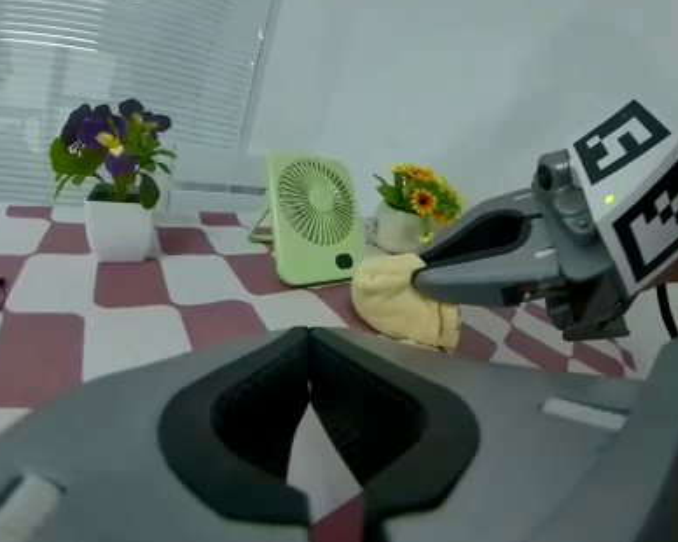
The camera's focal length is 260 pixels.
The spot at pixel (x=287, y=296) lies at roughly 0.264 m from the camera.
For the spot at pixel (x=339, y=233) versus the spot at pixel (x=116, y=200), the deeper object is the spot at pixel (x=339, y=233).
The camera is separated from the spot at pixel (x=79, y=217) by 0.240 m.
